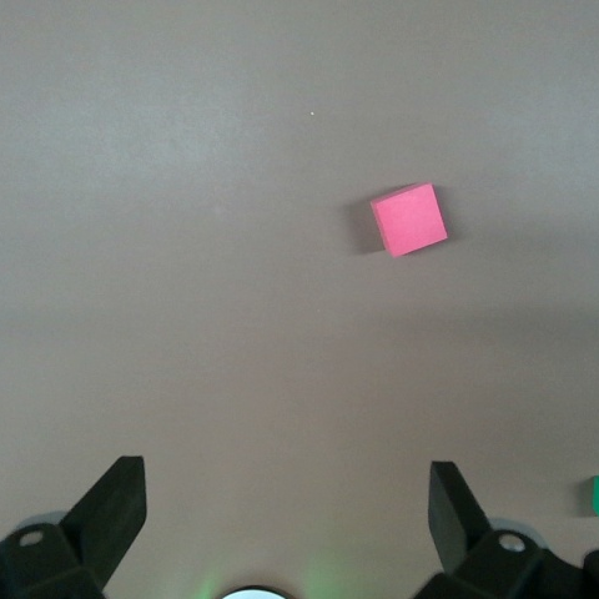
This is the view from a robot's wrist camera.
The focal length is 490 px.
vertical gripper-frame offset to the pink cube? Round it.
up 13 cm

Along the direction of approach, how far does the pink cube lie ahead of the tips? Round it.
34 cm

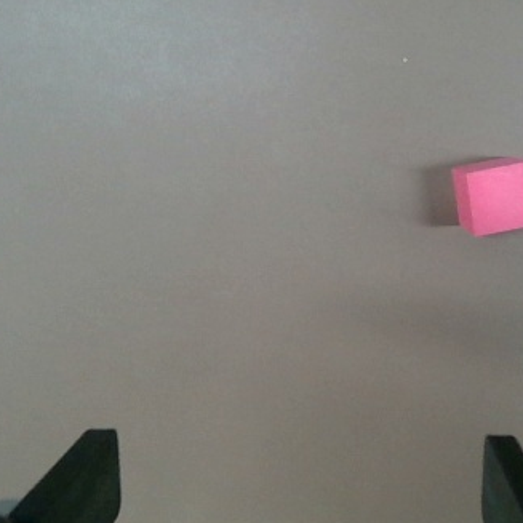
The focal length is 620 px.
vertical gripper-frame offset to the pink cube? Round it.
up 7 cm

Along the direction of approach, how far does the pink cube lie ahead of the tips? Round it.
40 cm

